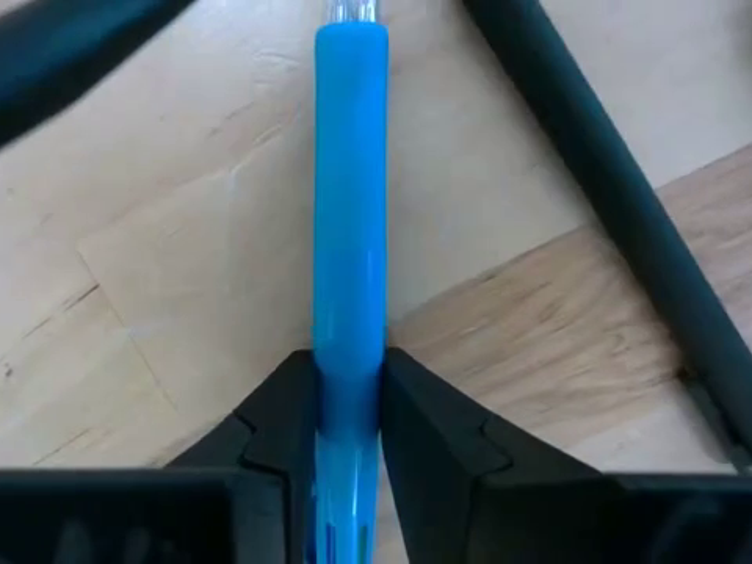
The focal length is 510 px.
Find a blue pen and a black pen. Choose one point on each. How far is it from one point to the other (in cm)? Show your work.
Blue pen: pixel (351, 206), depth ≈ 9.0 cm
Black pen: pixel (630, 221), depth ≈ 9.7 cm
Gap across the image ≈ 5.4 cm
Depth gap = 9.7 − 9.0 = 0.7 cm
Straight-line distance = √(gap across the image² + depth gap²) = √(5.4² + 0.7²) = 5.4 cm
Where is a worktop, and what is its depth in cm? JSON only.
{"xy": [36, 235], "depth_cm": 10.6}
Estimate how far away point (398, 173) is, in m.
0.10
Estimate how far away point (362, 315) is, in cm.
9.1
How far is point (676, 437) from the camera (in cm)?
11.0
